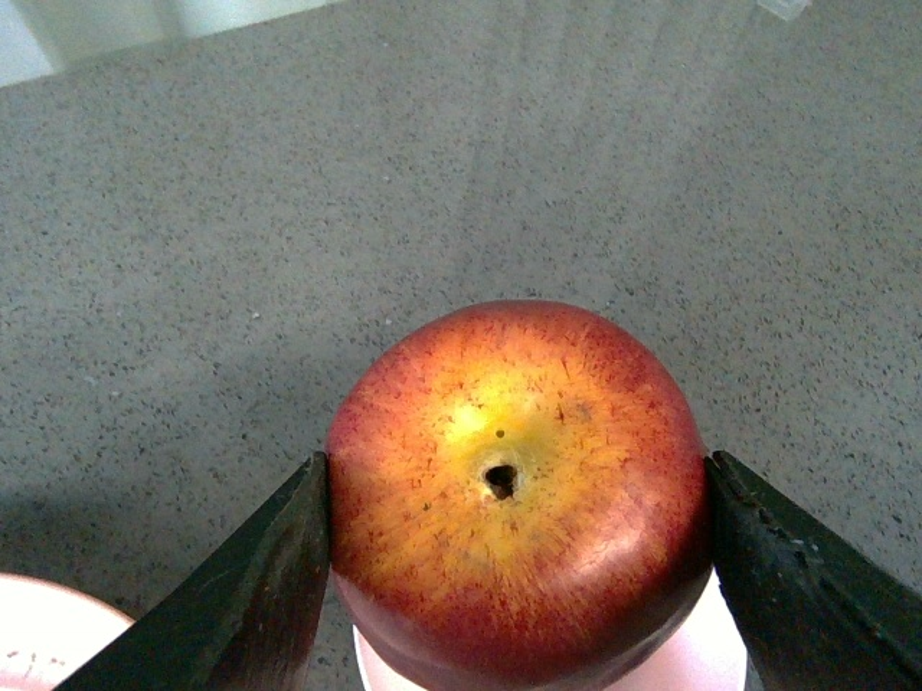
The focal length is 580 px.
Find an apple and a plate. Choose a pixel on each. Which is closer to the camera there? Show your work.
Apple: pixel (520, 514), depth ≈ 8.5 cm
Plate: pixel (55, 626), depth ≈ 17.1 cm
Compare the depths: 8.5 < 17.1
Closer: apple
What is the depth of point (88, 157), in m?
0.30
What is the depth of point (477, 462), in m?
0.09
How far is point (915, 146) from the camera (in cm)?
36.8
